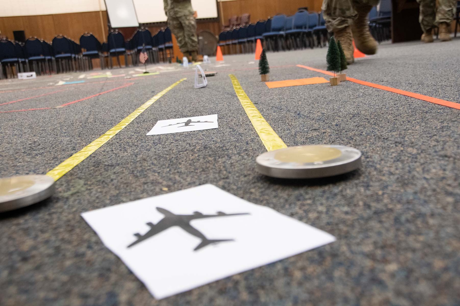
* **camera depth of the tan combat boot @ (363, 31) (metres):** 3.28
* **the orange paper rectangle observed depth (metres):** 2.77
* **the miniature pine tree model @ (333, 60) longest dimension (metres):** 0.19
* **true length of the orange paper rectangle (metres):** 0.26
